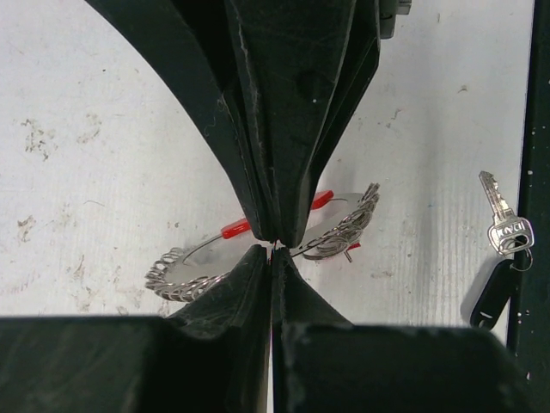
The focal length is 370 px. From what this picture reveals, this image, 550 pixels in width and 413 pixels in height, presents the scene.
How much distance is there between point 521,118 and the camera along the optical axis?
0.23 m

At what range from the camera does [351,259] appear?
0.24 m

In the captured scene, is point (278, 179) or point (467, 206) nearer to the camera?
point (278, 179)

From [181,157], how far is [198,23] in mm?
203

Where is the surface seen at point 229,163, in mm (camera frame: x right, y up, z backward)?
(-13, 13, -112)

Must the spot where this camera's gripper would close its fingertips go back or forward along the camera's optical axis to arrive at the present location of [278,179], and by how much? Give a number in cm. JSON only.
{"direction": "back", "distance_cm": 3.8}

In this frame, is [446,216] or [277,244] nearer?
[277,244]

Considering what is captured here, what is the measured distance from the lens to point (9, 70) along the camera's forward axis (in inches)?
12.02

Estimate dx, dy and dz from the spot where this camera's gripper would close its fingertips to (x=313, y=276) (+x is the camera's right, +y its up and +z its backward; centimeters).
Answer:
(2.7, -2.8, -9.8)

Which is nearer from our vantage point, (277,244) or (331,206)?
(277,244)

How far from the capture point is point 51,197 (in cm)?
29.1

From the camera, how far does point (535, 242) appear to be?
0.22 m

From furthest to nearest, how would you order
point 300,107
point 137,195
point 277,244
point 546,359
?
point 137,195 → point 546,359 → point 277,244 → point 300,107

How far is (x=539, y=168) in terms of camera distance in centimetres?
22.4

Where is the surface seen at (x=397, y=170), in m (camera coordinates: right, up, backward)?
(0.080, 0.023, -0.240)

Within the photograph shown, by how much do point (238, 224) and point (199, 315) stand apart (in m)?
0.18

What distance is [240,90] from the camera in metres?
0.09

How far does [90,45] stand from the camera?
0.29 metres

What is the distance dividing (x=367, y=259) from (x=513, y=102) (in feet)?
0.44

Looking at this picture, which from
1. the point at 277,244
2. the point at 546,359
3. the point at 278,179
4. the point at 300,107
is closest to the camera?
the point at 300,107

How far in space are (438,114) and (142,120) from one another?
0.21 m

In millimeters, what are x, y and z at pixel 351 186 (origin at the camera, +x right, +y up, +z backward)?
(51, 13, -245)

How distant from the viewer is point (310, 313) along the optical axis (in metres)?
0.08

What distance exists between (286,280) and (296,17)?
0.215ft

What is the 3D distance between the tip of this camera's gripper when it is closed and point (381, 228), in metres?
0.12

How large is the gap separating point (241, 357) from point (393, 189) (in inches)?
7.65

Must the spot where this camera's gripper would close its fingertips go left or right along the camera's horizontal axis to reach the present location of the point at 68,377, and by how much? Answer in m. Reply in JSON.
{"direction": "left", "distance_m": 0.016}
